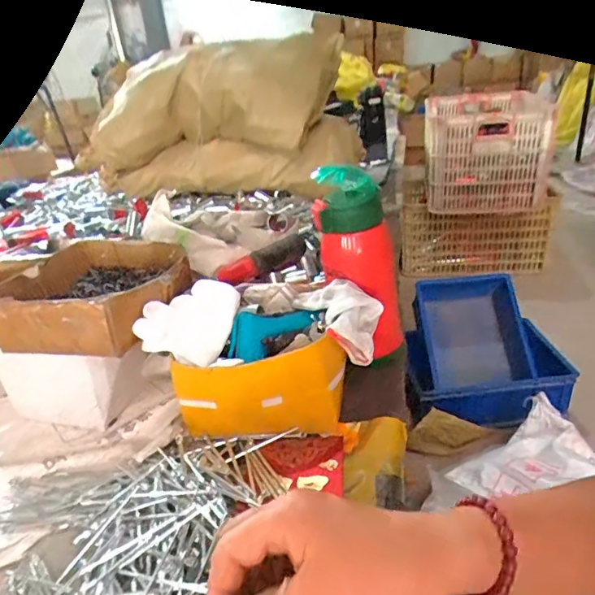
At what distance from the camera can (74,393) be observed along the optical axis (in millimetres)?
514

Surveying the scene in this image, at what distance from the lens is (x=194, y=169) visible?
1.148 metres

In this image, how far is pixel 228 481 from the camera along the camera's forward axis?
0.409 metres

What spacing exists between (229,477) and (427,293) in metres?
1.087

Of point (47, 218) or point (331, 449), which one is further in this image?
point (47, 218)

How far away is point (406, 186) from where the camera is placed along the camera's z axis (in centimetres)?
202.1

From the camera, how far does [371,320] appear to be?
0.474 m

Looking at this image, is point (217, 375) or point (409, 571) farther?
point (217, 375)

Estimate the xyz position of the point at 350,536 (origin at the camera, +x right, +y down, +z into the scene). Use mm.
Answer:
(30, 135, 269)

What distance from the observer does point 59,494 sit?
42.9 centimetres

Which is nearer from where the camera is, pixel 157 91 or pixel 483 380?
pixel 157 91

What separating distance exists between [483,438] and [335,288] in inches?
35.29

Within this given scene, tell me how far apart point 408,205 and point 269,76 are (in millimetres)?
1146

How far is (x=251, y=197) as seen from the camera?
3.675 ft

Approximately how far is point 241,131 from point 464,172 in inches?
40.27

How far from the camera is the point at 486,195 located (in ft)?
6.146

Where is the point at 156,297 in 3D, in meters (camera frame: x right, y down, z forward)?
(-0.146, 0.000, 0.491)

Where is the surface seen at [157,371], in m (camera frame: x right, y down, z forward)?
(-0.166, 0.087, 0.562)

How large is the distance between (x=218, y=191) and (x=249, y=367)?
2.800ft

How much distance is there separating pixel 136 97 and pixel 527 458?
3.869ft

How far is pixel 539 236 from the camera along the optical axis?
218.3 cm

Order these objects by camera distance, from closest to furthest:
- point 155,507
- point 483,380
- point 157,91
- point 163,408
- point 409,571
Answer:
point 409,571 < point 155,507 < point 163,408 < point 157,91 < point 483,380

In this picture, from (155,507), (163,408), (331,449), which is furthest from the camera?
(163,408)
